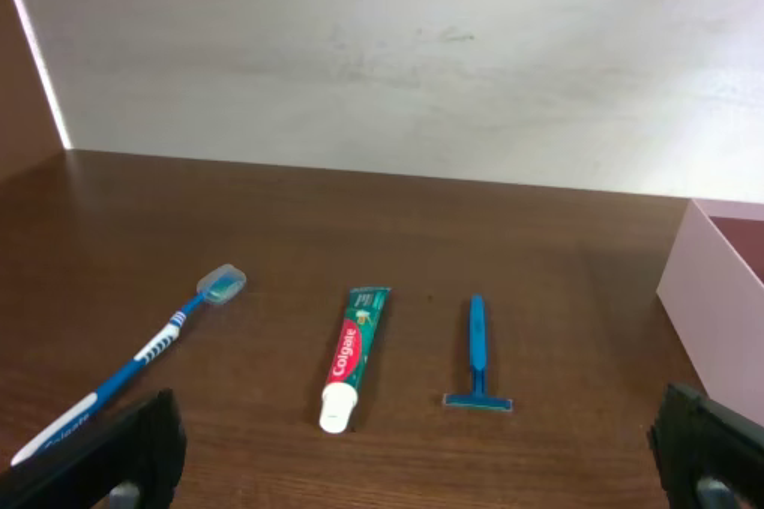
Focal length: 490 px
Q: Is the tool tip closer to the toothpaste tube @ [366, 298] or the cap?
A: That would be the cap.
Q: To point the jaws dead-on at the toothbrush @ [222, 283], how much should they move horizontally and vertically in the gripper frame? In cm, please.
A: The alignment correction needed for the toothbrush @ [222, 283] in the tool frame is 16.1 cm left and 13.1 cm down.
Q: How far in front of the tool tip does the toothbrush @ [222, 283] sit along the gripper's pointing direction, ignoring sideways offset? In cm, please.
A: That'd be 26.5 cm.
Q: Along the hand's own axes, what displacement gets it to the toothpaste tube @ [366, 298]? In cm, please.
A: It's 4.4 cm left, 13.6 cm down and 25.1 cm forward.
